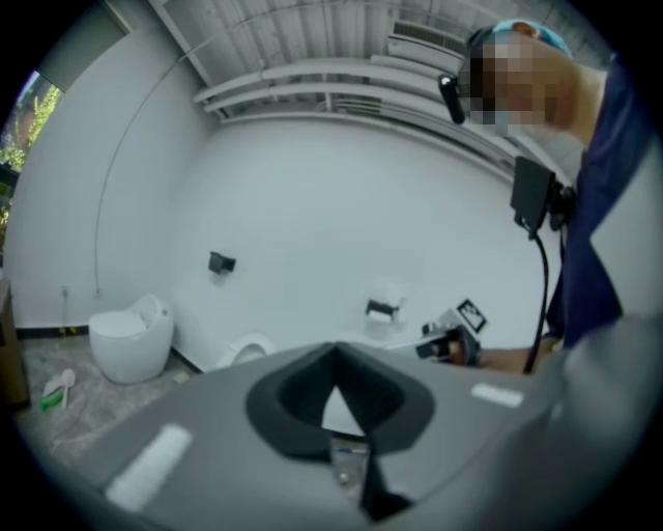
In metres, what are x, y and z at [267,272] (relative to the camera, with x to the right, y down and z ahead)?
(-0.434, 0.037, 0.997)

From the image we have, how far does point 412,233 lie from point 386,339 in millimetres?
697

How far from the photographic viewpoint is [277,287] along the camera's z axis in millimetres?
980

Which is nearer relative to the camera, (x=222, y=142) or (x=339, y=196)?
(x=339, y=196)

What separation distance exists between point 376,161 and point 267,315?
1354 mm

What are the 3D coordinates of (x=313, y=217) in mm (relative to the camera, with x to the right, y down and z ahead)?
(-131, -329, 1009)

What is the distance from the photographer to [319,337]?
0.93 m

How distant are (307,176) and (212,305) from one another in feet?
3.95

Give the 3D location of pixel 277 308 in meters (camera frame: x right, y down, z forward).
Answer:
(-0.363, 0.272, 0.966)

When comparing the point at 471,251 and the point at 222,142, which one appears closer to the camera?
the point at 471,251

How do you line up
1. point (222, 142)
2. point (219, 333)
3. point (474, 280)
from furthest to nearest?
1. point (222, 142)
2. point (219, 333)
3. point (474, 280)

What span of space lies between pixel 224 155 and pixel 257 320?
1.59m

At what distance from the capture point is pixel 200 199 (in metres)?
1.13

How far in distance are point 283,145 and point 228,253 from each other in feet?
3.30

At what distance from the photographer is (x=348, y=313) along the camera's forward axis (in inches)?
36.61

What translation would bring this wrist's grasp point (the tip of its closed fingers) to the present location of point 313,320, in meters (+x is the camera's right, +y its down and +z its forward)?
(-0.130, 0.285, 0.831)

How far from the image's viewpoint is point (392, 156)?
3.363 feet

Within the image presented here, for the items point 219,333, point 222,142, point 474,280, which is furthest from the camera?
point 222,142

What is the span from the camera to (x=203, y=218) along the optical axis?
3.612ft

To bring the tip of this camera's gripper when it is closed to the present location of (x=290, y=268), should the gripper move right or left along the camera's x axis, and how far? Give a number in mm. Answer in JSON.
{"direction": "left", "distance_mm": 281}

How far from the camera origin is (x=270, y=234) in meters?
1.02

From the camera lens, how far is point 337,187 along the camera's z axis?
1.02 metres

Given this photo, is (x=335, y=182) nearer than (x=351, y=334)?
No

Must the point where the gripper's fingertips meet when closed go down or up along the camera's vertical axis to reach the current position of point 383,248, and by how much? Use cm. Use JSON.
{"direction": "up", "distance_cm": 16.9}

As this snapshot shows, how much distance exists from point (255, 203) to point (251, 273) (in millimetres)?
523

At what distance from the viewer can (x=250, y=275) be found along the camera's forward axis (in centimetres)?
100.6

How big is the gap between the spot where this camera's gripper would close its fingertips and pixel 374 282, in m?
0.86
